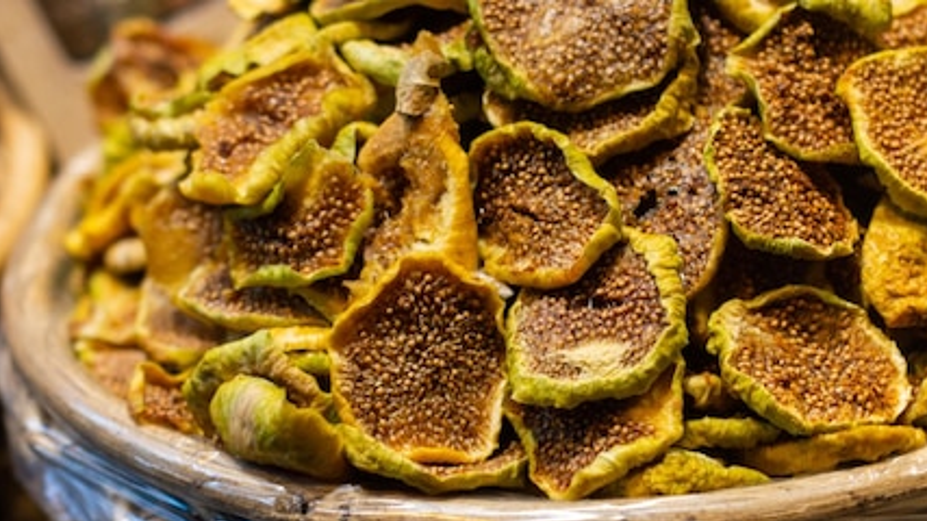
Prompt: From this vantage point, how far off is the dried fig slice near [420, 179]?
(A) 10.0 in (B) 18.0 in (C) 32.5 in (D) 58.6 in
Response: (B) 18.0 in

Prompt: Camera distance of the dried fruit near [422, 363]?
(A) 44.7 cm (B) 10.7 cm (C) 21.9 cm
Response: (A) 44.7 cm

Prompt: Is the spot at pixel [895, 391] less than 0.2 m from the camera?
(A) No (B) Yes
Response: (A) No

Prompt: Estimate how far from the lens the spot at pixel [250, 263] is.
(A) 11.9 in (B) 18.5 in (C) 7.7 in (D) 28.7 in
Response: (B) 18.5 in

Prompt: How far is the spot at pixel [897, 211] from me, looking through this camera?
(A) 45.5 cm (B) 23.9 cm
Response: (A) 45.5 cm

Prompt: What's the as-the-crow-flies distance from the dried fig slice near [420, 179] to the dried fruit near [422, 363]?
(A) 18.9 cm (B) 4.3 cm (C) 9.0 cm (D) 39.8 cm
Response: (B) 4.3 cm

